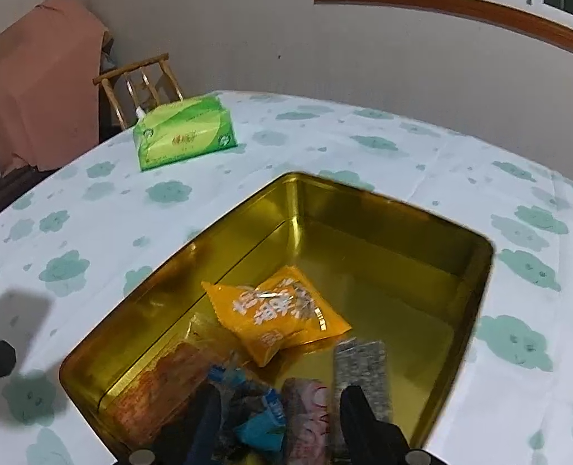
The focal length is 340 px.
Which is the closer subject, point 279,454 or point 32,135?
point 279,454

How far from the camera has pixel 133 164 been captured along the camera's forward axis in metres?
0.465

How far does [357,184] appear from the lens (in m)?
0.361

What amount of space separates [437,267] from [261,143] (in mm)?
303

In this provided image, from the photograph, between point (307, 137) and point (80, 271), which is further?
point (307, 137)

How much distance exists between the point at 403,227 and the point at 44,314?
31.3cm

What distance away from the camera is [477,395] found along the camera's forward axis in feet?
0.554

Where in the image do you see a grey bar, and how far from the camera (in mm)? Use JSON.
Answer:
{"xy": [361, 371], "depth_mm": 153}

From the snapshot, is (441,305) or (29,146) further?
(29,146)

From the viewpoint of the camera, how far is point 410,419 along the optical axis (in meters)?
0.163

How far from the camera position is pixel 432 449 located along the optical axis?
147mm

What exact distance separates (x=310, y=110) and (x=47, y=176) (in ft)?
6.007

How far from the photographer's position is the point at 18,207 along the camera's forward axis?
0.435m

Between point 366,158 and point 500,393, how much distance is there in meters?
0.310

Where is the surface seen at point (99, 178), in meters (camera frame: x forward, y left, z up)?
(0.449, 0.271, 0.092)

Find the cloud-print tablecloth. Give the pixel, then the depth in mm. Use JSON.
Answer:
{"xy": [564, 262], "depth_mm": 254}

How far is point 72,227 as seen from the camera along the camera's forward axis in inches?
13.92

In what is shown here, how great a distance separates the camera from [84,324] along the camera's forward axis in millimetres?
234

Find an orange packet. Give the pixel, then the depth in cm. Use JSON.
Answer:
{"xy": [280, 313], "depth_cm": 20.2}

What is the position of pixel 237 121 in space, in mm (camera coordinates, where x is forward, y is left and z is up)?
(549, 79, 187)
